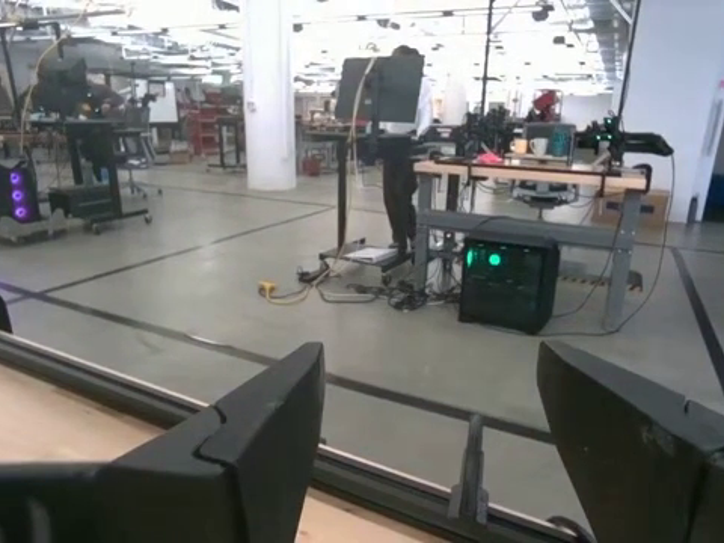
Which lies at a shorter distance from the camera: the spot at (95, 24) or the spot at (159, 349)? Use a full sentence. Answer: When the spot at (95, 24) and the spot at (159, 349) are compared by distance to the camera, the closer is the spot at (159, 349).
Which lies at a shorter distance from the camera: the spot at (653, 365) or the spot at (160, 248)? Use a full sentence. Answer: When the spot at (653, 365) and the spot at (160, 248) are compared by distance to the camera, the closer is the spot at (653, 365).
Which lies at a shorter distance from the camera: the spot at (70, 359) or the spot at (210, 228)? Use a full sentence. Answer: When the spot at (70, 359) and the spot at (210, 228) are compared by distance to the camera, the closer is the spot at (70, 359).
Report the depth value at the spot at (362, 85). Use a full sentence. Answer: From the viewpoint of this photo, the spot at (362, 85) is 10.1 ft away.
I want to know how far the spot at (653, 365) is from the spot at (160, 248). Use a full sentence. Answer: The distance of the spot at (653, 365) from the spot at (160, 248) is about 11.5 ft.
